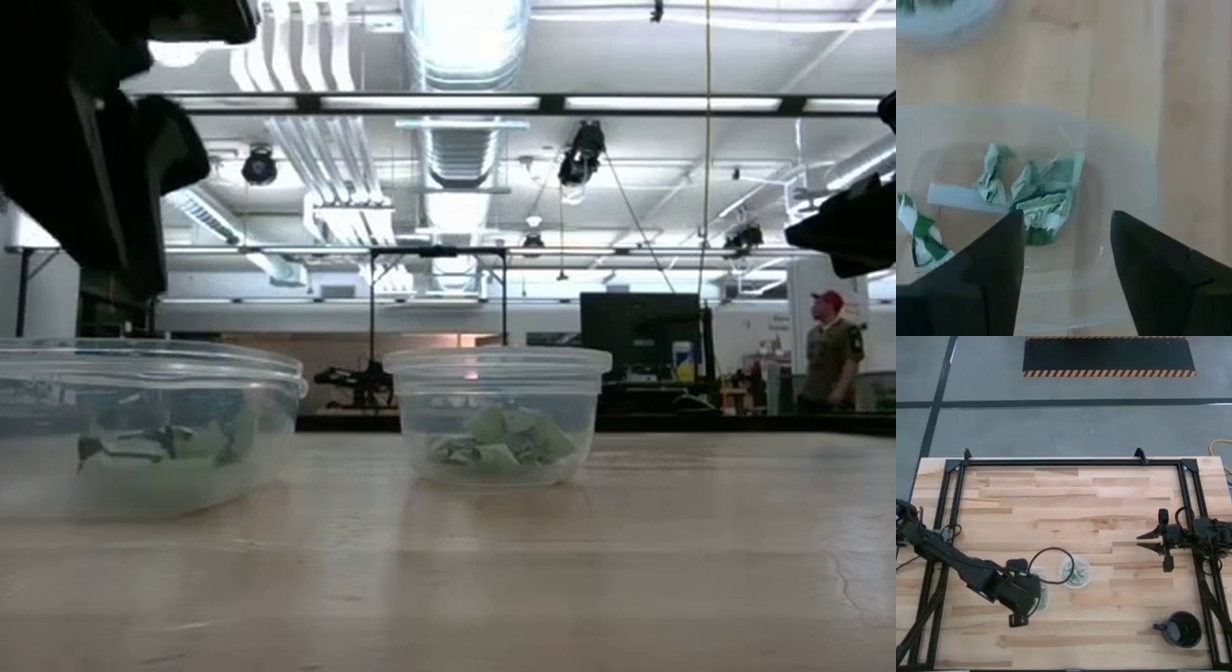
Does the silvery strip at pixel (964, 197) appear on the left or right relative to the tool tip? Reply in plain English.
Should be left.

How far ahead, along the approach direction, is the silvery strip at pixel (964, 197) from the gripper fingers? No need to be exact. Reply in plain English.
8 cm or so.

